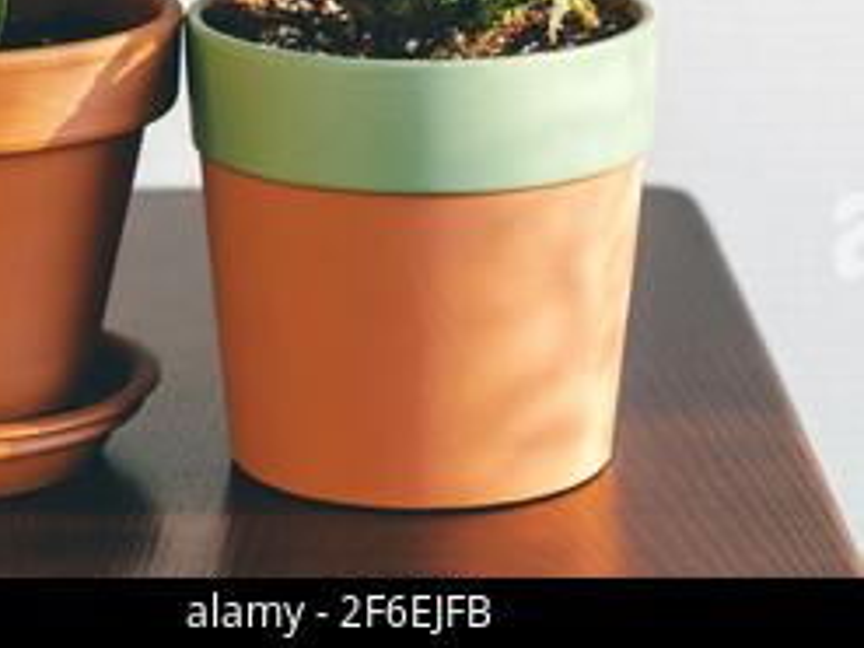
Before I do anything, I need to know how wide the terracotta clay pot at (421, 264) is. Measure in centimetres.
Roughly 12.4 cm
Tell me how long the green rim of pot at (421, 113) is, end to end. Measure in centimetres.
Roughly 12.7 cm
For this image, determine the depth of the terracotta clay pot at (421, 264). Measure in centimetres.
Roughly 113.6 cm
